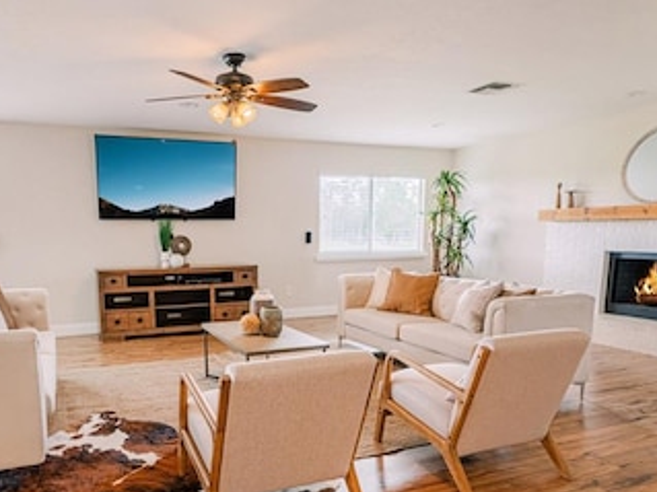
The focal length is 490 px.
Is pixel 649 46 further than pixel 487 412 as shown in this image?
Yes

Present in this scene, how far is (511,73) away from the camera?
169 inches

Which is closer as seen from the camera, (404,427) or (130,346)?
(404,427)

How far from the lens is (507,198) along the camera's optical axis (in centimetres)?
721

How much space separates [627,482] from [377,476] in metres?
1.25

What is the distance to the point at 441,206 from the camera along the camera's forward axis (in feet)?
24.7

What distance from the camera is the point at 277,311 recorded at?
11.9 ft

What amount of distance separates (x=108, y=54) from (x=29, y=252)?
3069 millimetres

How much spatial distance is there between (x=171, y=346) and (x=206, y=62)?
9.46 feet

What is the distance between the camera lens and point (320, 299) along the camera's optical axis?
7.06 metres

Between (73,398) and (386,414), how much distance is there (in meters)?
2.30

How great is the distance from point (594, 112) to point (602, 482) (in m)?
4.35

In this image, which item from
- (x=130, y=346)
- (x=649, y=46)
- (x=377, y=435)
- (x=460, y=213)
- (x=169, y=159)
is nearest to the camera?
(x=377, y=435)

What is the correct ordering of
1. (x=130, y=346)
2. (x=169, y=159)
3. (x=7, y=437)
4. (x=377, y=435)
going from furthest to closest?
(x=169, y=159), (x=130, y=346), (x=377, y=435), (x=7, y=437)

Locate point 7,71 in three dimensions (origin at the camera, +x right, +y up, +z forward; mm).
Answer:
(-2448, 1307, 3575)

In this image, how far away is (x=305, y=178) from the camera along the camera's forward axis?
692 cm

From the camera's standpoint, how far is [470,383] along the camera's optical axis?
2.29 m

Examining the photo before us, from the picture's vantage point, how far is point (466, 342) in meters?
3.60

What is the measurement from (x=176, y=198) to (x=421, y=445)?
14.3 feet

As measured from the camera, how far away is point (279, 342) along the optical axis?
135 inches

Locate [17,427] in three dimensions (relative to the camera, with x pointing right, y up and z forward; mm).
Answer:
(-1505, -873, 2085)

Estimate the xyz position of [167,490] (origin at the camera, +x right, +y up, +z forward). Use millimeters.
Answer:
(-793, -1202, 2176)

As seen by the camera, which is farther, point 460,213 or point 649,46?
point 460,213
